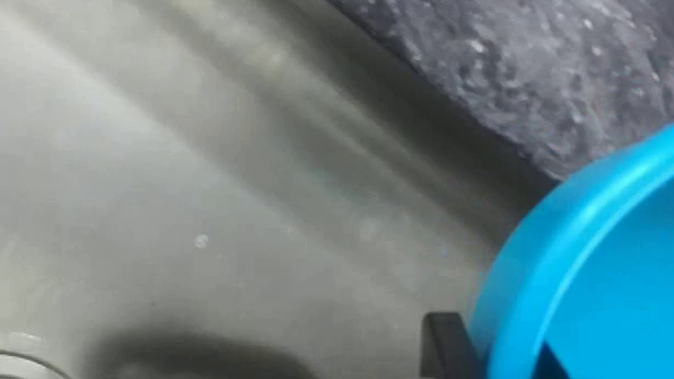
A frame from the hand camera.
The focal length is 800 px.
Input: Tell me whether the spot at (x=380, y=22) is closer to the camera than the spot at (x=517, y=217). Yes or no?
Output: Yes
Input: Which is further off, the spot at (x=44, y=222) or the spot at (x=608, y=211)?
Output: The spot at (x=44, y=222)
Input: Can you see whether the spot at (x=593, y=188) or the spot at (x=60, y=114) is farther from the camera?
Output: The spot at (x=60, y=114)
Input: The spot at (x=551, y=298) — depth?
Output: 13.6 centimetres
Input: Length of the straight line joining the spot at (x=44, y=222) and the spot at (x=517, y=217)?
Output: 23.1 centimetres
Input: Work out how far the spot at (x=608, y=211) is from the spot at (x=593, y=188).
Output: 0.6 centimetres
